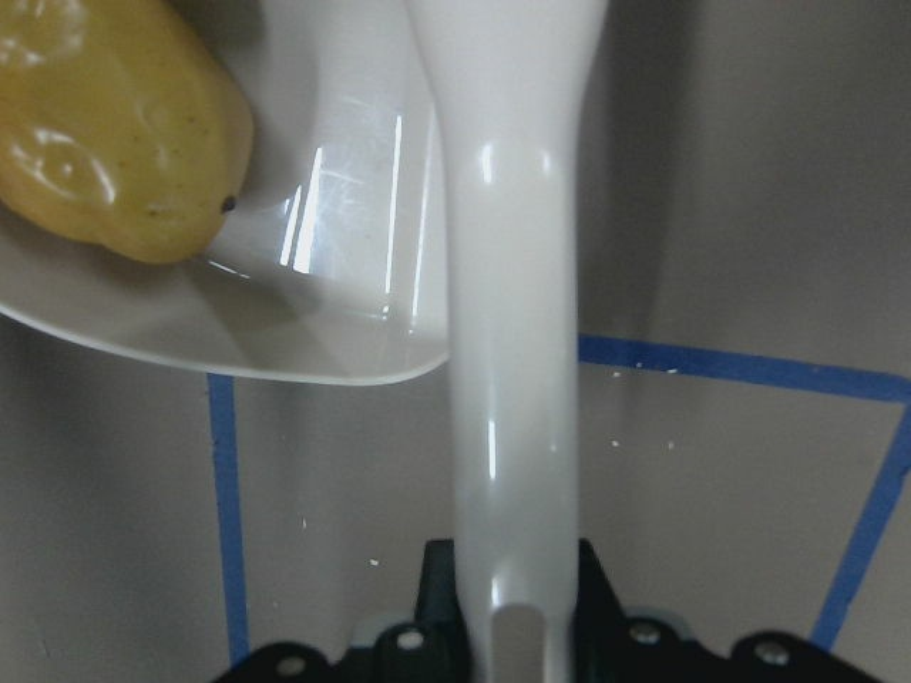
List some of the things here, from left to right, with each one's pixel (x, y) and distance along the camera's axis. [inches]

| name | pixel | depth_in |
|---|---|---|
| yellow potato | [120, 130] | 6.3 |
| white bowl | [329, 263] | 8.7 |

